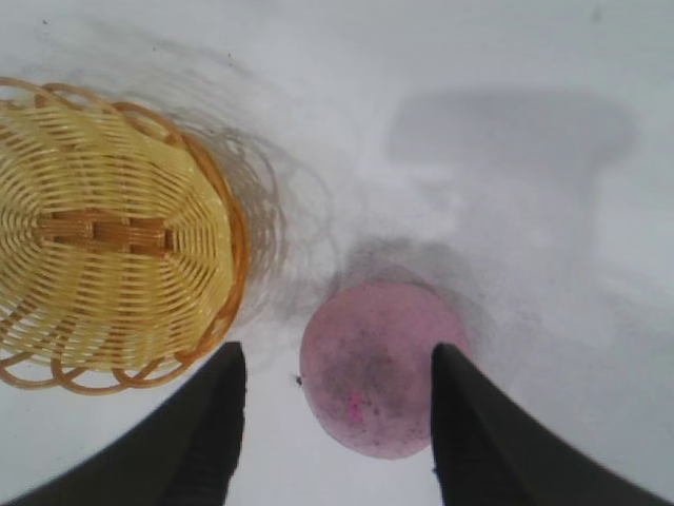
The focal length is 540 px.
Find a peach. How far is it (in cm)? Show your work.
Pixel: (381, 367)
Edges: (343, 444), (411, 282)
Apparent size = √((411 − 343)² + (444 − 282)²) = 176 px
True size ≈ 6.2 cm
Depth = focal length × true size ÷ apparent size = 540 × 6.2 ÷ 176 = 19.0 cm
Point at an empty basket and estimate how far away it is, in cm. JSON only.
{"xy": [105, 237], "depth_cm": 24.0}
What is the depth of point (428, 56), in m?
0.211
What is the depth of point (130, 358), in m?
0.226
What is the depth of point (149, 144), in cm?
21.3
